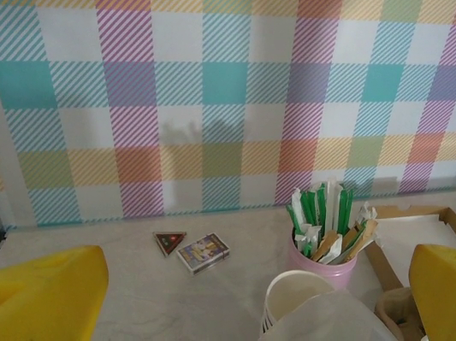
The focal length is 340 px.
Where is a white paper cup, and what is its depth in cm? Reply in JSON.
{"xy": [293, 287], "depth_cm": 42.3}
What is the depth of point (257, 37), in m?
0.630
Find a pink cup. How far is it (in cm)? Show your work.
Position in the image: (337, 274)
Endpoints: (288, 252), (351, 275)
Apparent span = √((351 - 288)² + (275 - 252)²) = 67 px
True span ≈ 9.5 cm
Distance from the camera = focal length × true span / apparent span = 340 × 9.5 / 67 = 48.2 cm
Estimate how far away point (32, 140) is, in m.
0.624
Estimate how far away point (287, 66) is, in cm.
67.1
